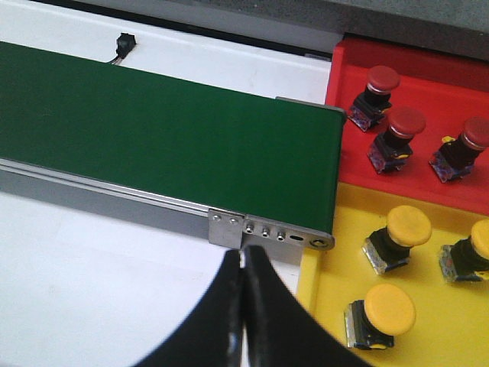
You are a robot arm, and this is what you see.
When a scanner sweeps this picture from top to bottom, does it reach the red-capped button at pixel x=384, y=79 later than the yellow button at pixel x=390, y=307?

no

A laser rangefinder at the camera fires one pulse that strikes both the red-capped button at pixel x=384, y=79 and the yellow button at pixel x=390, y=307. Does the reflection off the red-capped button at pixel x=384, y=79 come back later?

yes

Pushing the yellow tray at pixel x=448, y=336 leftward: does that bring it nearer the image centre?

yes

